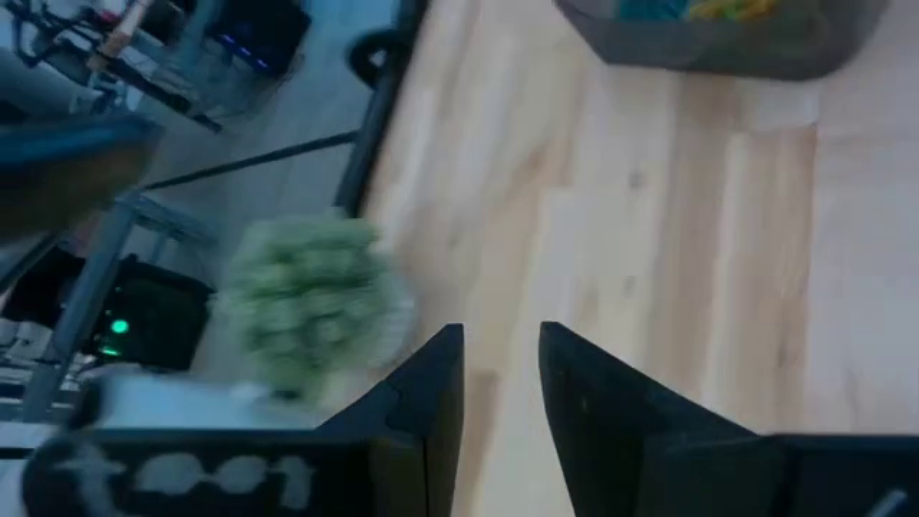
To bring the tool in line with the translucent grey bin at (793, 45), nudge it right.
Looking through the wrist camera, the vertical separation between the gripper's forward line and the translucent grey bin at (793, 45) is 0.08 m up.
The translucent grey bin at (793, 45) appears at a camera distance of 0.25 m.
